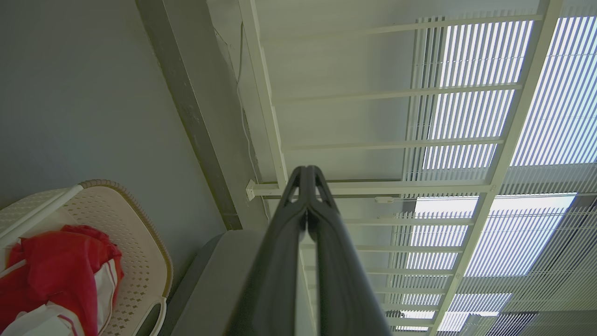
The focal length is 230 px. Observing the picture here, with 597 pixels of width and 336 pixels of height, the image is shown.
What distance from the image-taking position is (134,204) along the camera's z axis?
37.7cm

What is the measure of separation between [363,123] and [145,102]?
2.728 feet

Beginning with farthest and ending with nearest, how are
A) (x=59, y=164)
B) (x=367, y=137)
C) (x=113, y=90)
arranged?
1. (x=367, y=137)
2. (x=113, y=90)
3. (x=59, y=164)

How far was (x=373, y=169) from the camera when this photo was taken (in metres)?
1.147

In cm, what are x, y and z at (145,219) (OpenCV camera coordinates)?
(-27.8, 10.8, 40.8)

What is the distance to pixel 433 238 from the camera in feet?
3.668

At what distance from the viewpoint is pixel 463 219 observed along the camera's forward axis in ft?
3.321

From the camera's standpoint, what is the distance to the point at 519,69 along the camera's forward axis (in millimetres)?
709

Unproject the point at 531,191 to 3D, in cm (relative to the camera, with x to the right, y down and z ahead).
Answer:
(111.0, 14.7, 102.1)

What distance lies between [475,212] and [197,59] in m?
1.226

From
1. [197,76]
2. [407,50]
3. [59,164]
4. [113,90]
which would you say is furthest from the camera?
[407,50]

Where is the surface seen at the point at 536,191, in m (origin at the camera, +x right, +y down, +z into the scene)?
(1.130, 0.147, 1.018)

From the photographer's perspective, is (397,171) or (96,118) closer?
(96,118)

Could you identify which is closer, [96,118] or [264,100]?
[96,118]

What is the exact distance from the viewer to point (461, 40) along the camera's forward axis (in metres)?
0.743

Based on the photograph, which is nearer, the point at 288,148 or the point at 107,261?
the point at 107,261

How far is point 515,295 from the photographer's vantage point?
1340 mm

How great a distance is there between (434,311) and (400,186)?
1047mm

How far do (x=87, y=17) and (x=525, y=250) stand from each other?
6.503 ft

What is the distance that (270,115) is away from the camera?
2.637 ft

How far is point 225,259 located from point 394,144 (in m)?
0.675

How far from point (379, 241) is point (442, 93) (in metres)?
0.779

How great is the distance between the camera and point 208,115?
2.404 ft
